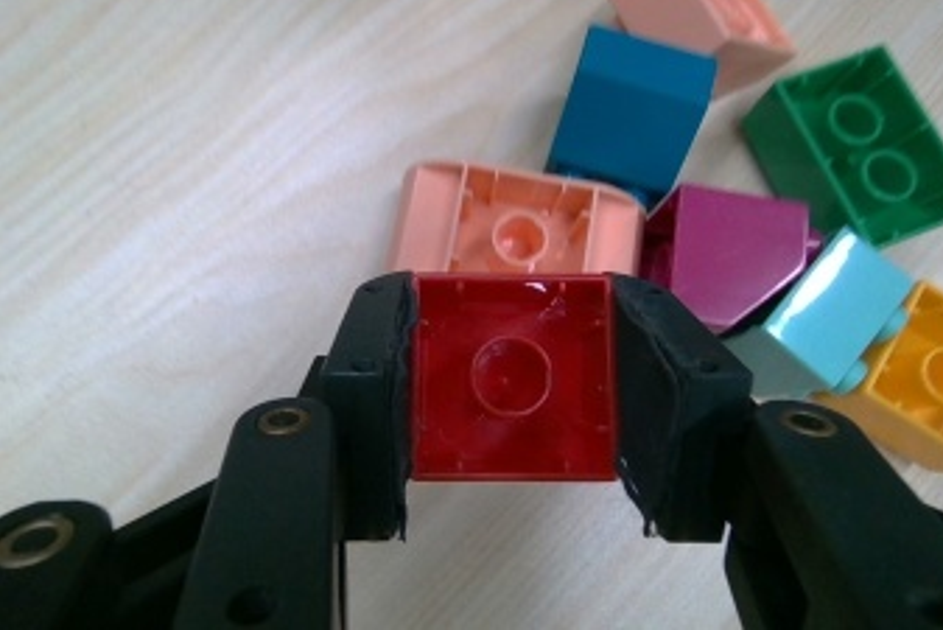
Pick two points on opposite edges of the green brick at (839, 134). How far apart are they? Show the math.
Actual span ~ 4.7 cm
Edges: (800, 73), (904, 236)
Span in the image = sqrt((904 - 800)**2 + (236 - 73)**2) = 193 px
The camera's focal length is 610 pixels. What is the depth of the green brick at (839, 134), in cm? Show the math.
Distance = focal length * actual span / span in the image = 610 * 4.7 / 193 = 14.9 cm
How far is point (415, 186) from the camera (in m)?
0.147
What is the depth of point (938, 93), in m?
0.176
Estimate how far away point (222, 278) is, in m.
0.161
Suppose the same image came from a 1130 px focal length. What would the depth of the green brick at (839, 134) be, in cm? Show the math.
Distance = focal length * actual span / span in the image = 1130 * 4.7 / 193 = 27.5 cm
